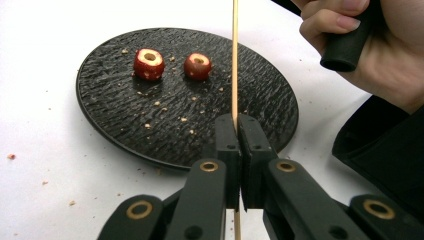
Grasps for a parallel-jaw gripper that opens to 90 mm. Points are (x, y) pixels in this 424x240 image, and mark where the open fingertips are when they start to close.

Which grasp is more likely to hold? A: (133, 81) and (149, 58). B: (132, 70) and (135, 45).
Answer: A

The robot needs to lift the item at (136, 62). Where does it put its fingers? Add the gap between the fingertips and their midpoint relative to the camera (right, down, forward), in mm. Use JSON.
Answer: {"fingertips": [[121, 66], [173, 74]], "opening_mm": 51, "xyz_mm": [-64, -50, 218]}

